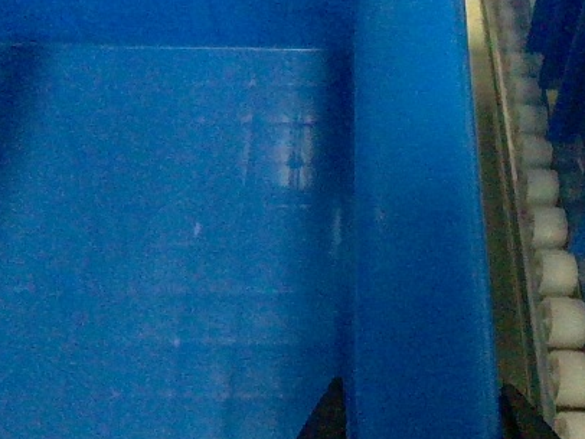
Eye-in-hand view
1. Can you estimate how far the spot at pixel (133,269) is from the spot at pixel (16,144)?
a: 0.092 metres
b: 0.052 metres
a: 0.092 metres
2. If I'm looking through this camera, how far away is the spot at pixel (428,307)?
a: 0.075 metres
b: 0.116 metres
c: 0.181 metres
a: 0.075 metres
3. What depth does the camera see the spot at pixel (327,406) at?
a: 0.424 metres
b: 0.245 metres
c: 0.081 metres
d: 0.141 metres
c: 0.081 metres
